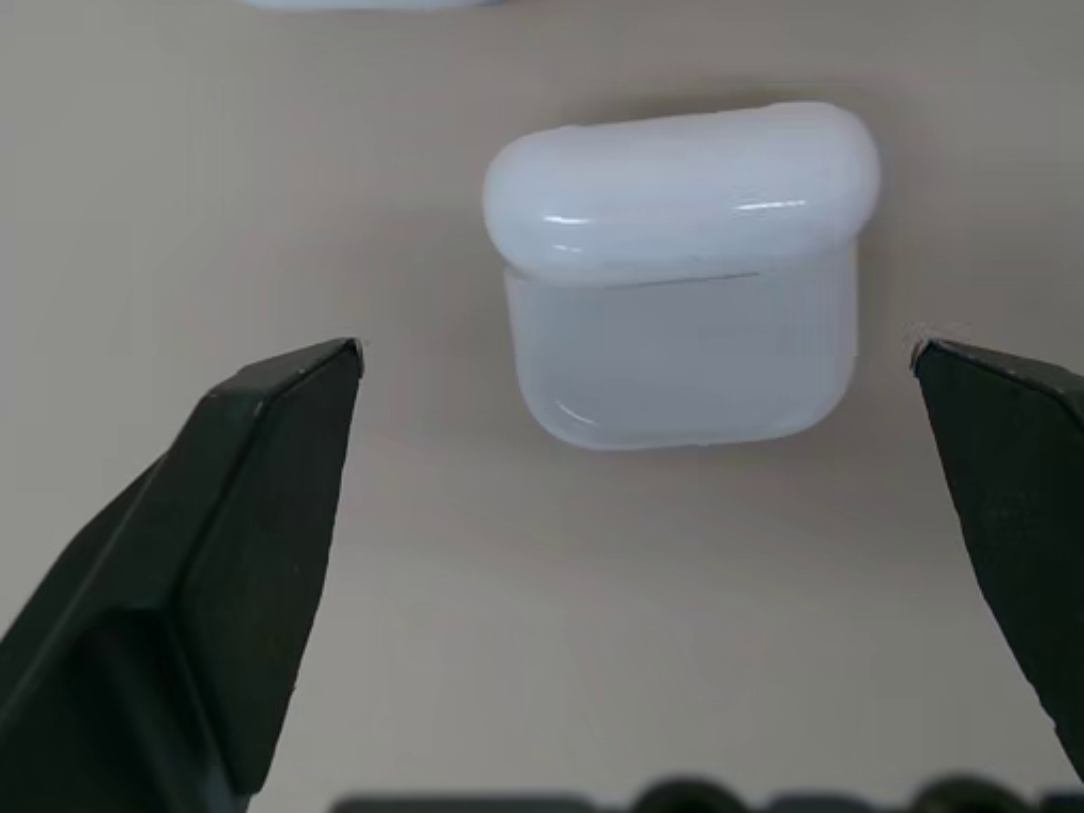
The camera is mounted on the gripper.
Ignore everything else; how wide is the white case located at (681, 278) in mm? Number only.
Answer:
50
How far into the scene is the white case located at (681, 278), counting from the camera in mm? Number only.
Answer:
111
